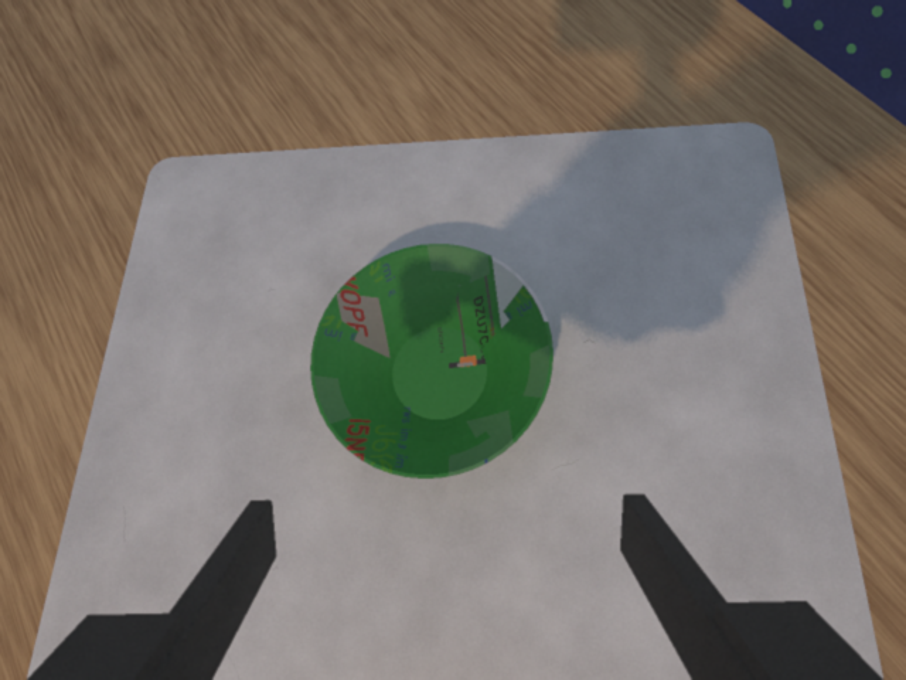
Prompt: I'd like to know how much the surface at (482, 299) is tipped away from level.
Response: about 48 deg

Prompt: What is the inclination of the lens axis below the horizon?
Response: about 70 deg

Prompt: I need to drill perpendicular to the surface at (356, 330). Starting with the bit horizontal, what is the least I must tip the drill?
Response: about 42 deg

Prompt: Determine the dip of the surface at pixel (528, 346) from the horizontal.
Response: about 48 deg

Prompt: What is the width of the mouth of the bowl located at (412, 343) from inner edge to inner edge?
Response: about 4 inches

